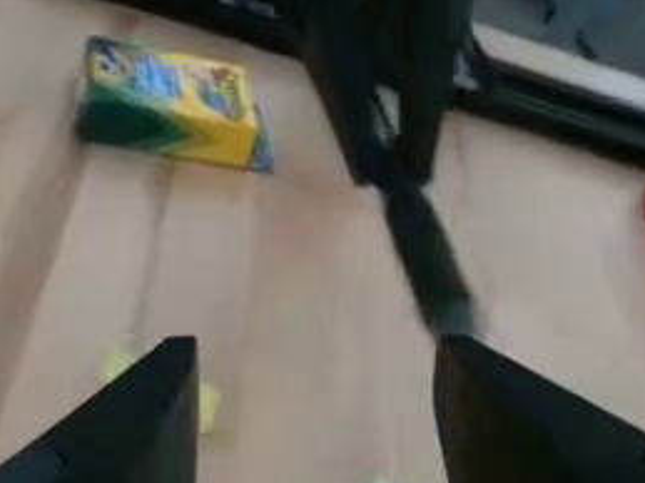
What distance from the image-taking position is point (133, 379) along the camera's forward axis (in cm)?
8.8

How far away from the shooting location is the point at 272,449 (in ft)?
1.093

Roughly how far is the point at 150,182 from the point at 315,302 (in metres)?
0.110

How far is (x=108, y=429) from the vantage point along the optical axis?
0.074 metres

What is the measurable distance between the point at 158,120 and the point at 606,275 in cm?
29.6

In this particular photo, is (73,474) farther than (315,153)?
No

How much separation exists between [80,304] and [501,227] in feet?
0.930

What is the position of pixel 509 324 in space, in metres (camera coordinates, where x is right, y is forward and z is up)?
(0.101, 0.454, -0.045)

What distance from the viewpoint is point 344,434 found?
1.163ft

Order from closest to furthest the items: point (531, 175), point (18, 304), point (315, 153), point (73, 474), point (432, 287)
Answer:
point (73, 474) → point (432, 287) → point (18, 304) → point (315, 153) → point (531, 175)

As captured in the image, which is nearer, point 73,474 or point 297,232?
point 73,474

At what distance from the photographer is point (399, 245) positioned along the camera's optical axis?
6.51 inches

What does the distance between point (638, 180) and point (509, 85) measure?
0.123m

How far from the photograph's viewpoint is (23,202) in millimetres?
381

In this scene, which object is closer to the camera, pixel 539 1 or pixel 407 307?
pixel 407 307

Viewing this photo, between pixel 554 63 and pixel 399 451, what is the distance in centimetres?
50.0

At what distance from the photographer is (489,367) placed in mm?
95

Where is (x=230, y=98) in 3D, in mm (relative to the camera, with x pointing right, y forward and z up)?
(-55, 467, 84)

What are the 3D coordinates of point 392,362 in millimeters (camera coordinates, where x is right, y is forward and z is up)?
(33, 399, -59)

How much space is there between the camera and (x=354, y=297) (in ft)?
1.386

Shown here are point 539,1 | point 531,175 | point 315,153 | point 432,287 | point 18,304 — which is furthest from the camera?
point 539,1

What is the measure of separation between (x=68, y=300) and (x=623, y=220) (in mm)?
404

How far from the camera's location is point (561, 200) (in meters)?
0.577
